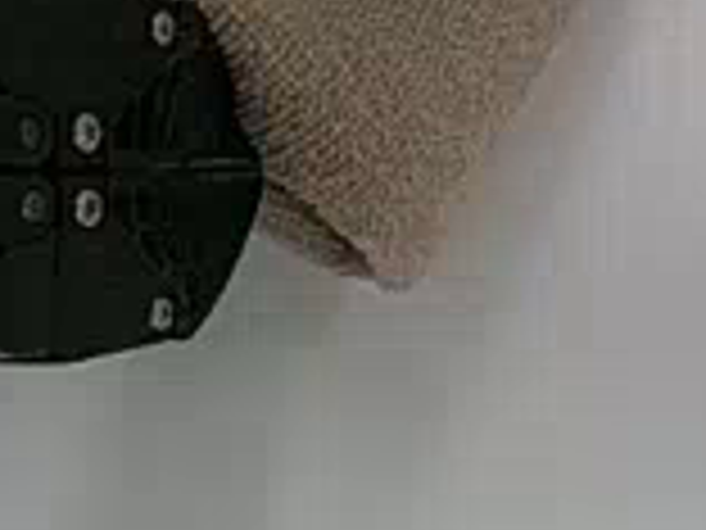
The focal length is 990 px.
Estimate depth: the surface at (667, 43). (in centimeters)
Estimated at 26.2 cm.
does the surface at (128, 6) exceed 40 cm in distance from the camera
(Y/N)
N
Range to the surface at (142, 2), in centimeters?
That's 17.7 cm.
please estimate depth for the surface at (287, 319)
(in centimeters)
Its depth is about 23.1 cm.
